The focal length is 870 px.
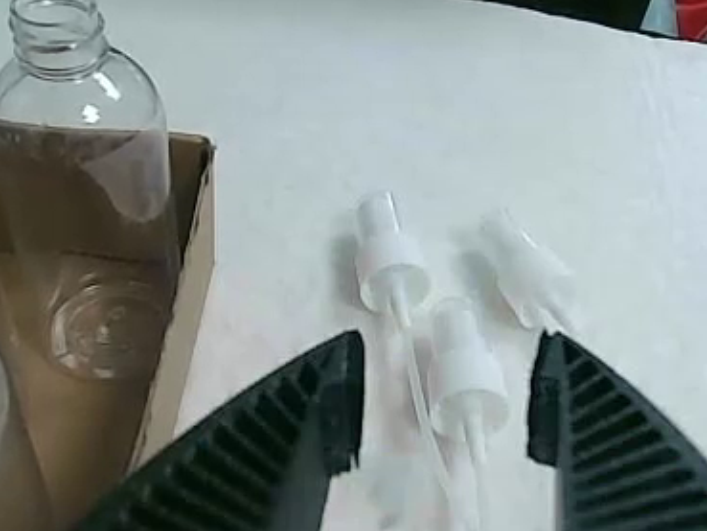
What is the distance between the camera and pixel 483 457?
0.897 ft

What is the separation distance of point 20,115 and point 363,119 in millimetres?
206

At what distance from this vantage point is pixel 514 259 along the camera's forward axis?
327 millimetres

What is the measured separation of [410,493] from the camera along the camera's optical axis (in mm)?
263

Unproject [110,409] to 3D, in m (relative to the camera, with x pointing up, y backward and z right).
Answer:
(-0.045, -0.278, -0.076)

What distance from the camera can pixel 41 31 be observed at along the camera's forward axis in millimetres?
204

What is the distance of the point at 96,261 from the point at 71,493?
6.7cm

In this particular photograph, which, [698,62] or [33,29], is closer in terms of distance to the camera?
[33,29]

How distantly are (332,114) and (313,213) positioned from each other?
0.072 metres

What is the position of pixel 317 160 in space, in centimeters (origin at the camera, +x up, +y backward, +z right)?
(4.6, -37.6, -1.6)

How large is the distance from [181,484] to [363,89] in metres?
0.340

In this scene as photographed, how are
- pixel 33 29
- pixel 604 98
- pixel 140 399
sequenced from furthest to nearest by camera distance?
1. pixel 604 98
2. pixel 140 399
3. pixel 33 29

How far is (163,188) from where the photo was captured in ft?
0.781

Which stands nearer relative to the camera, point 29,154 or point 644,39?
point 29,154

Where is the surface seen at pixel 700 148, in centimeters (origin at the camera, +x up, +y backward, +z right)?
(5.6, -41.1, 16.6)

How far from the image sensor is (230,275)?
0.320 metres

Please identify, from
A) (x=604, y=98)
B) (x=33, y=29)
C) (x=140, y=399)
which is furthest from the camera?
(x=604, y=98)

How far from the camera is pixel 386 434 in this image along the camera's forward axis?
0.910ft

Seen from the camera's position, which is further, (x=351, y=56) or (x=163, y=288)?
(x=351, y=56)

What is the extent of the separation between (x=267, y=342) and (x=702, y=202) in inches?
8.18

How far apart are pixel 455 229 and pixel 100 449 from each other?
0.161 metres

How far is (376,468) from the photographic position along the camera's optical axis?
268mm

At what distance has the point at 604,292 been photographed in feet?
1.088
